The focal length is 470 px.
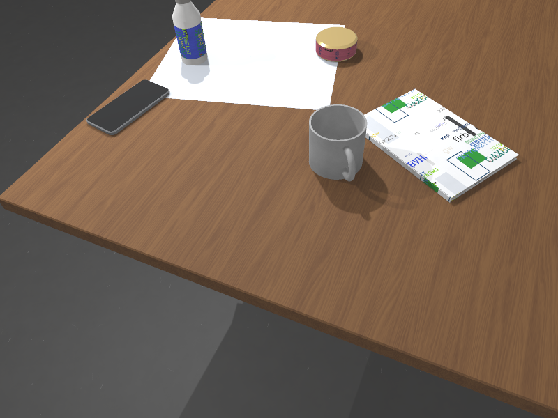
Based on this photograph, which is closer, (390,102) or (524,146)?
(524,146)

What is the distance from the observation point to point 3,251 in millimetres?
1762

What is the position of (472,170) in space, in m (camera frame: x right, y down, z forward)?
(0.301, -0.060, 0.737)

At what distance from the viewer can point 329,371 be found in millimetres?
1412

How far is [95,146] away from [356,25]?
24.57 inches

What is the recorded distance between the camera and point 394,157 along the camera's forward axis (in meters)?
0.772

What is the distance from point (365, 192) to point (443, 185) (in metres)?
0.119

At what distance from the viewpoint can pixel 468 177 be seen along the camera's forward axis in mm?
727

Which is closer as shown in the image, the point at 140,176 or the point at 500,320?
the point at 500,320

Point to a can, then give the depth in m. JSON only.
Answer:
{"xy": [336, 44], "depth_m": 0.947}

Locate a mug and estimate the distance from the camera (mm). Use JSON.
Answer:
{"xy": [337, 152], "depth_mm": 706}

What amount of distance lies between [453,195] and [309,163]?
0.749 ft

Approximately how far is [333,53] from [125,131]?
434mm

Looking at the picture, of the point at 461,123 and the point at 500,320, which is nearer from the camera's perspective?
the point at 500,320

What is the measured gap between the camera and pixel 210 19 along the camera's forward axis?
43.68 inches

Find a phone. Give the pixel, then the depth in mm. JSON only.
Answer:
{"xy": [127, 107], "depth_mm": 884}

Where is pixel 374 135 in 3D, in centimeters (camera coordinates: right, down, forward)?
(16.2, -12.4, 80.1)

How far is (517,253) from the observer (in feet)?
2.114

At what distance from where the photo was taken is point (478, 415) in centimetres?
131.2

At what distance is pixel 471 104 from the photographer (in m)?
0.860

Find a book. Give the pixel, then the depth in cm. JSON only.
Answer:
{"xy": [436, 144], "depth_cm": 77.9}
